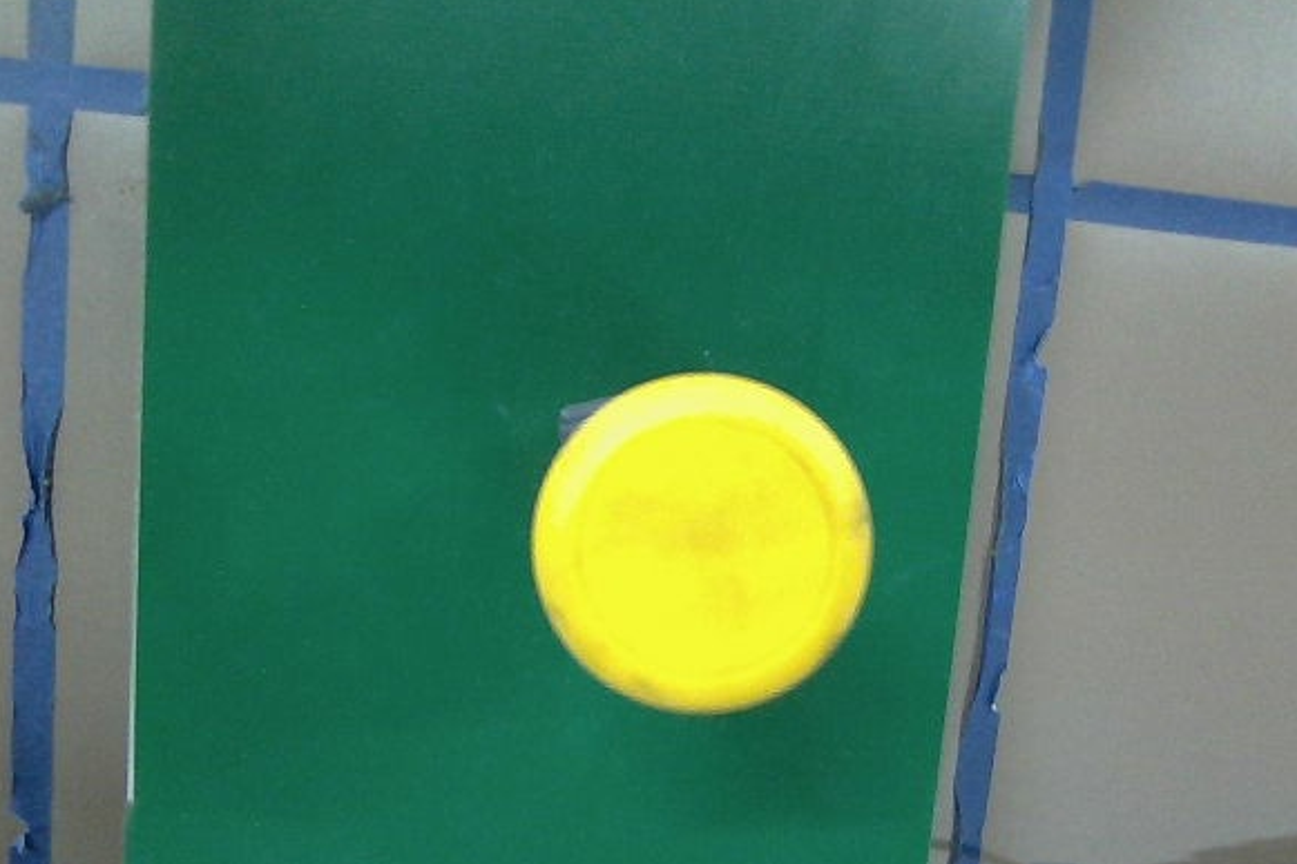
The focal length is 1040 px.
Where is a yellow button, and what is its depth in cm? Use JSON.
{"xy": [699, 512], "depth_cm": 14.4}
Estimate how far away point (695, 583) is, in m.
0.14
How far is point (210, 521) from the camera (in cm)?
18.0
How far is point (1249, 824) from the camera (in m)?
0.28
